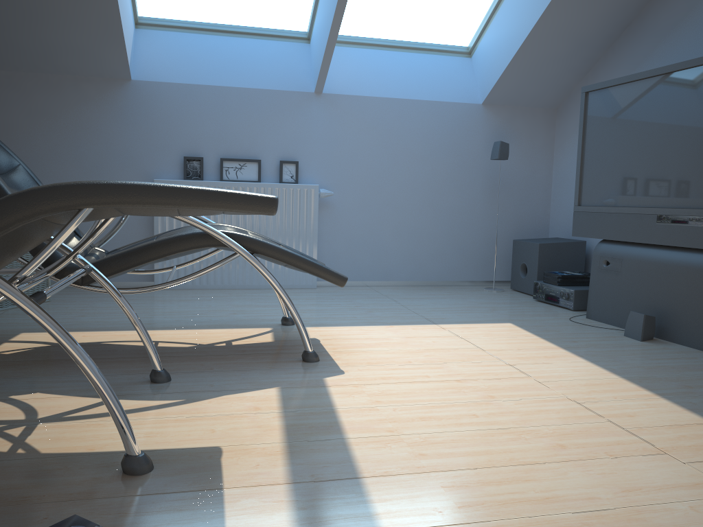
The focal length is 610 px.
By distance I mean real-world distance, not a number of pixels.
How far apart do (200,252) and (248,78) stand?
1363 mm

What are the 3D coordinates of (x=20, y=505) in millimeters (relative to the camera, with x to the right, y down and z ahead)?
(-724, 529, 1330)

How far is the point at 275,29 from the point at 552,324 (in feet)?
10.2

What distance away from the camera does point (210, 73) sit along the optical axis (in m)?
4.54

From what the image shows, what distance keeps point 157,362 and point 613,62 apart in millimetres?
3870

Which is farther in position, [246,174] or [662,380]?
[246,174]

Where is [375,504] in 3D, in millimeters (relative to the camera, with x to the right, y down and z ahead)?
(54, 546, 1381)

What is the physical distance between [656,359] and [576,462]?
1.40 meters

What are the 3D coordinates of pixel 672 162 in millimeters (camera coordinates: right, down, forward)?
(1696, -535, 3217)

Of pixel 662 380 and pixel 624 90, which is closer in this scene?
pixel 662 380

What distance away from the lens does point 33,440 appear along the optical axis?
1682 mm

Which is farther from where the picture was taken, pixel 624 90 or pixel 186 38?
pixel 186 38

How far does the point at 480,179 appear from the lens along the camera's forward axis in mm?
5055

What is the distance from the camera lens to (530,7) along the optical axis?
13.9ft

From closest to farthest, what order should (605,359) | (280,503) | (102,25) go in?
(280,503)
(605,359)
(102,25)

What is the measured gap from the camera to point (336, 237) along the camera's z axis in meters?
4.83

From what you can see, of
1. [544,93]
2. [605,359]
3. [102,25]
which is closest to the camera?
[605,359]

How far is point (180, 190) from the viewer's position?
5.00 feet

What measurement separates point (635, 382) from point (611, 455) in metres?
0.83

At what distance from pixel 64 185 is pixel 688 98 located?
3.00 meters

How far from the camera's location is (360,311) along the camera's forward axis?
12.5 ft

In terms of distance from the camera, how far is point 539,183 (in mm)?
5180

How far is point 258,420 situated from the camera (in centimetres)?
188
